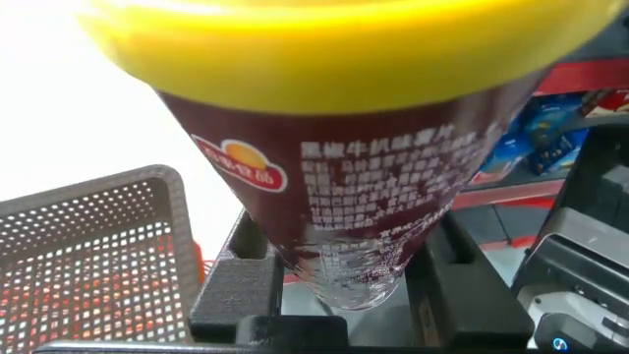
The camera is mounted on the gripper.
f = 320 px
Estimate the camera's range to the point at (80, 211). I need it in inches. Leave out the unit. 14.8
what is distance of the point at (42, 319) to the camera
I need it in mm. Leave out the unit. 357
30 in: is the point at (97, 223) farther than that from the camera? no
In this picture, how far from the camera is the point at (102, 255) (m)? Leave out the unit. 0.394
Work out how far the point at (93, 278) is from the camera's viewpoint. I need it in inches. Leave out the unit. 15.0
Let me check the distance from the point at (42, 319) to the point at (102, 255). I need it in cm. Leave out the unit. 8.5
